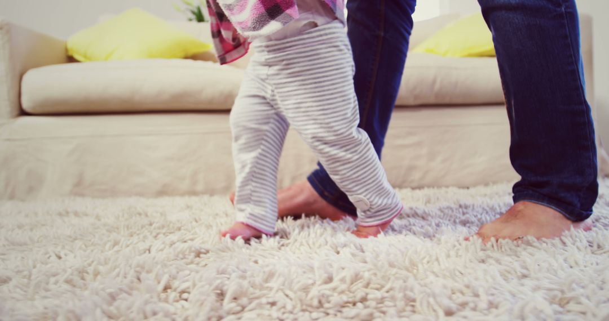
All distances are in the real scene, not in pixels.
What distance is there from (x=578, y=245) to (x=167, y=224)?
64 centimetres

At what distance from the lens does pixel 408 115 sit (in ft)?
3.93

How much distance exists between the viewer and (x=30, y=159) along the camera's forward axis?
3.71 feet

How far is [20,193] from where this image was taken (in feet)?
3.73

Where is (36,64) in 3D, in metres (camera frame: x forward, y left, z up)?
(1.31, 0.89, 0.32)

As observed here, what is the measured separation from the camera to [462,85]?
1.20 meters

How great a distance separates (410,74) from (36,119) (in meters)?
1.11

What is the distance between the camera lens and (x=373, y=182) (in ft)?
2.03

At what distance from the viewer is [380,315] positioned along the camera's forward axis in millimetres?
341

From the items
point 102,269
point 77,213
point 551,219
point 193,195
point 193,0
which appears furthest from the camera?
point 193,0

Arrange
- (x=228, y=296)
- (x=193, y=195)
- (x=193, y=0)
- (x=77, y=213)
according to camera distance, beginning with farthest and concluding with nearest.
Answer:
(x=193, y=0) → (x=193, y=195) → (x=77, y=213) → (x=228, y=296)

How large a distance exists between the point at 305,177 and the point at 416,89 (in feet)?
1.39

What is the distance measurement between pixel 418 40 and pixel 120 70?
137cm

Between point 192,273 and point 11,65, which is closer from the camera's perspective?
point 192,273

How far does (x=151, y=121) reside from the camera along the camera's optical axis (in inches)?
45.4

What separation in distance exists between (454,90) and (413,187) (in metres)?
0.32

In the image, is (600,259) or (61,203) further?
(61,203)

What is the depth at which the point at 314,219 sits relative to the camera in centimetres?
74

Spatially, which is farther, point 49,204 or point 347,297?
point 49,204

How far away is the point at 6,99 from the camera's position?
1.15m

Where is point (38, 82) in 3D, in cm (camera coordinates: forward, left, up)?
(113, 77, 22)

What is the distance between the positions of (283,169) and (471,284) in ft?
2.71

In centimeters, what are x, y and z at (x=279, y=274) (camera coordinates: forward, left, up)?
(42, 3, -12)
